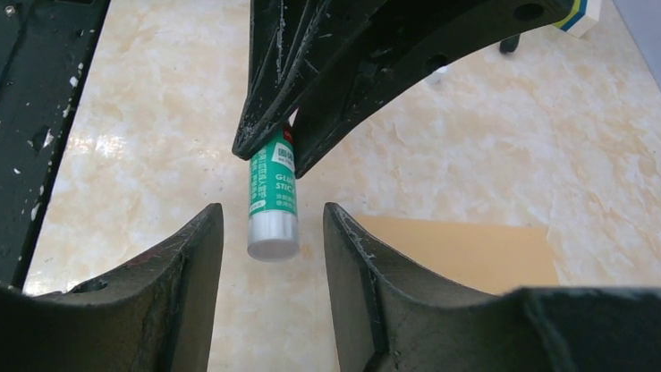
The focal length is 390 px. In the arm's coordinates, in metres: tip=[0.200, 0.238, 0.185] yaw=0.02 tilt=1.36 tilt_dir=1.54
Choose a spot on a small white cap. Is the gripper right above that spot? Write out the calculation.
Small white cap: at (274, 226)
Spot straight below the gripper: (273, 213)
Offset right in the image ≈ -0.002 m
Offset up in the image ≈ -0.008 m
Image right, in the arm's axes = (cos(yaw), sin(yaw)) = (cos(0.02), sin(0.02)) = (1.000, 0.020)
Image up, in the arm's axes = (-sin(yaw), cos(yaw)) = (-0.020, 1.000)
Move = offset right · image right + offset up · image up = -0.002 · (1.000, 0.020) + (-0.008) · (-0.020, 1.000) = (-0.002, -0.008) m
New position = tip + move = (0.200, 0.238) + (-0.002, -0.008) = (0.198, 0.230) m
Length of the move = √((-0.002)² + (-0.008)²) = 0.008 m
Lined up (within 0.02 m)? 0.008 < 0.02, so yes
